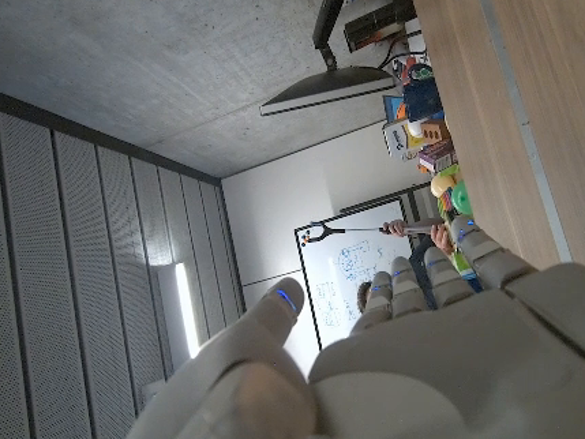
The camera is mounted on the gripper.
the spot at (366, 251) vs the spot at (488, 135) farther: The spot at (366, 251).
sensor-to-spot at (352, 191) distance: 2.70 m.
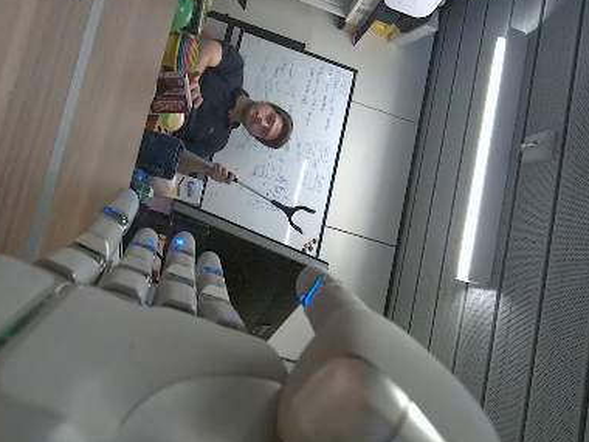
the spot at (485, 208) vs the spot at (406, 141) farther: The spot at (406, 141).
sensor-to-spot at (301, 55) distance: 1.93 m.
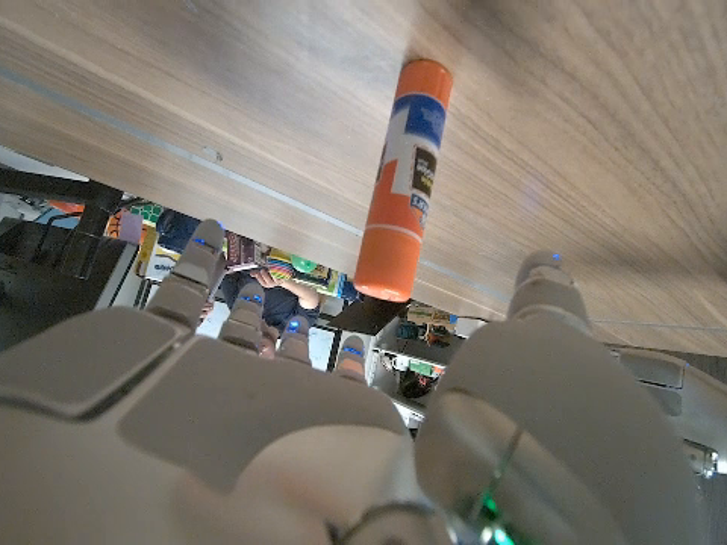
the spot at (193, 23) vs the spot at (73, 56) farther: The spot at (73, 56).
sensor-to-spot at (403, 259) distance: 0.15 m.
